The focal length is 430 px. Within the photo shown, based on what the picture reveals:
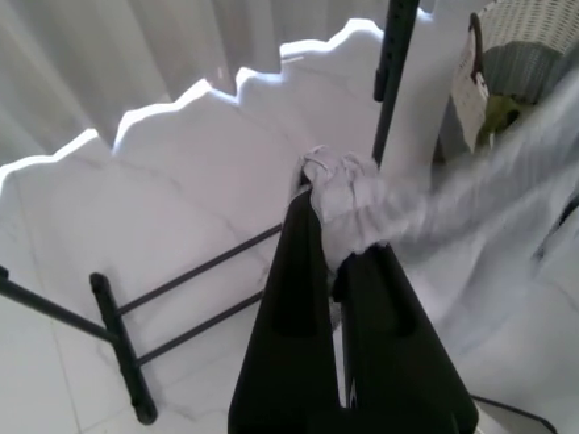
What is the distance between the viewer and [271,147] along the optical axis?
1313 mm

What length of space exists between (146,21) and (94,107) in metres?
0.29

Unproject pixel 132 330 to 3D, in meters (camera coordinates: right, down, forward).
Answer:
(-0.396, 0.287, 1.076)

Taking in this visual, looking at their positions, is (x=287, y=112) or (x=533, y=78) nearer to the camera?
(x=533, y=78)

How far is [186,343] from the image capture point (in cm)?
105.4

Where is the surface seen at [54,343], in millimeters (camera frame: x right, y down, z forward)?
(-594, 321, 1073)

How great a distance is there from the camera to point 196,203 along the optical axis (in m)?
1.24

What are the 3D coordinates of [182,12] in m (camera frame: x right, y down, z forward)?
(-0.293, -0.562, 1.158)

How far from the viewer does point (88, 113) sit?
1.22 m

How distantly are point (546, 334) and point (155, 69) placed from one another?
1.26m

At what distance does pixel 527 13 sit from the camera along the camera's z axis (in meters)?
0.99

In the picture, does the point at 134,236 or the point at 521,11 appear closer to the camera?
the point at 521,11

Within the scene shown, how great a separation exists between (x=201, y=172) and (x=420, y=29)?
93.7 cm

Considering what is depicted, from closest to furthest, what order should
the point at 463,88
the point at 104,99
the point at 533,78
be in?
the point at 463,88
the point at 533,78
the point at 104,99

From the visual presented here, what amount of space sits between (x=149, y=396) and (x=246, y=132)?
0.80m

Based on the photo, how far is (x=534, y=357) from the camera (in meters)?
0.99

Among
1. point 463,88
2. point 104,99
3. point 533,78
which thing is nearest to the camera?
point 463,88

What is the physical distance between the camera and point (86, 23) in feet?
3.49

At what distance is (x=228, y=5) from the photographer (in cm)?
118.2

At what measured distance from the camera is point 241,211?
3.995 feet

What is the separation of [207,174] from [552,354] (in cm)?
101.2

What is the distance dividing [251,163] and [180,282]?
1.347ft

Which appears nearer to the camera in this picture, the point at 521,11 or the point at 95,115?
the point at 521,11
